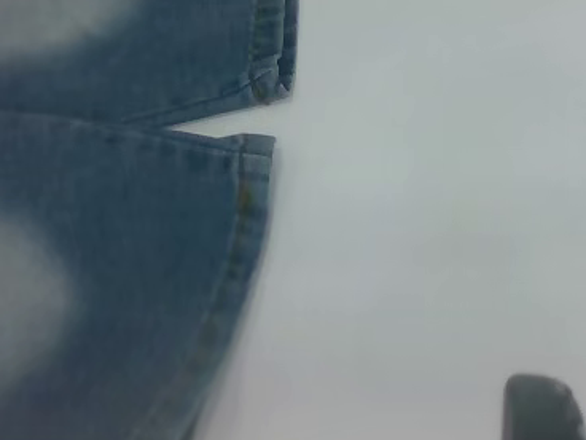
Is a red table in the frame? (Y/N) N
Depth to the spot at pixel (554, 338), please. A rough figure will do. 439 mm
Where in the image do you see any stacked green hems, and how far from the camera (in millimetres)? I can't see the stacked green hems here.
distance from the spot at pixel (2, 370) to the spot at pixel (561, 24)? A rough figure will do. 347 mm
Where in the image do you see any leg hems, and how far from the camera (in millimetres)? (250, 192), 497 mm
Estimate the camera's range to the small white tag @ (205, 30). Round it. I can't tell, because I don't see any small white tag.
